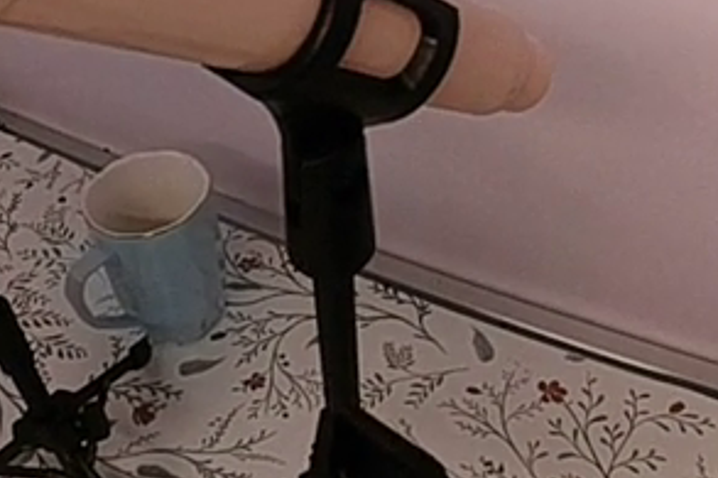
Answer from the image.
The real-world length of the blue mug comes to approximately 4.5 inches.
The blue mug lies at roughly 20.4 inches from the camera.
